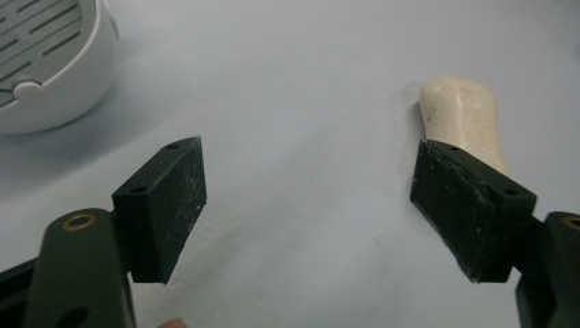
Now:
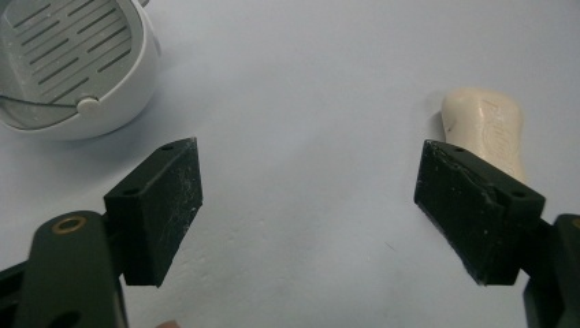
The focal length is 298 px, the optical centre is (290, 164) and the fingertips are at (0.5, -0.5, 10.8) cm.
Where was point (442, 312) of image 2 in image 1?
[432, 308]
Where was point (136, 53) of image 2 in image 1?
[87, 32]
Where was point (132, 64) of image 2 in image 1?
[83, 44]
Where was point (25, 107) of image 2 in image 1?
out of view
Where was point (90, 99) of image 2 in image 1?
[31, 82]
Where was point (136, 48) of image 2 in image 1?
[87, 26]
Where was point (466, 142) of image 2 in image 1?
[447, 130]
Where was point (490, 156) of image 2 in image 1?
[471, 143]
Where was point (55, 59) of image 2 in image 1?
out of view
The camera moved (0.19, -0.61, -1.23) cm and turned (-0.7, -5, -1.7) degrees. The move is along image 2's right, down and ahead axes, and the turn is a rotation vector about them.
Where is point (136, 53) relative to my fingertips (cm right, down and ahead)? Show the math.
In image 1: (87, 32)
Lens distortion: small
Without the rotation = (87, 32) rotated by (0.7, 5, 1.7) degrees = (126, 29)
Disparity in y = 29 - 53 = -24 px
Pixels from centre = 29 - 164 = -135 px
Depth = (focal length × move down - pixels from centre × move ahead) / disparity = (298 × (-0.61) - (-135) × (-1.23)) / (-24) = (-181.78 - 166.05) / (-24) = -347.83 / (-24) = 14.5 cm
Right of the camera = (x - centre x) × depth / focal length = (136 - 290) × 14.5 / 298 = -7.5 cm
Down from the camera = (y - centre y) × depth / focal length = (53 - 164) × 14.5 / 298 = -5.4 cm
Offset = (right, down, depth) - fingertips = (-7.5, -5.4, 14.5) - (0.5, -0.5, 10.8) = (-8.0, -4.9, 3.7) cm
If I closed now, would that point be between the fingertips? no
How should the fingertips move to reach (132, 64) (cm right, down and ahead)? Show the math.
In image 1: (83, 44)
Lens distortion: small
Without the rotation = (83, 44) rotated by (0.7, 5, 1.7) degrees = (122, 41)
Disparity in y = 41 - 64 = -23 px
Pixels from centre = 41 - 164 = -123 px
Depth = (focal length × move down - pixels from centre × move ahead) / disparity = (298 × (-0.61) - (-123) × (-1.23)) / (-23) = (-181.78 - 151.29) / (-23) = -333.07 / (-23) = 14.5 cm
Right of the camera = (x - centre x) × depth / focal length = (132 - 290) × 14.5 / 298 = -7.7 cm
Down from the camera = (y - centre y) × depth / focal length = (64 - 164) × 14.5 / 298 = -4.9 cm
Offset = (right, down, depth) - fingertips = (-7.7, -4.9, 14.5) - (0.5, -0.5, 10.8) = (-8.2, -4.4, 3.7) cm
If I closed now, would that point be between the fingertips? no
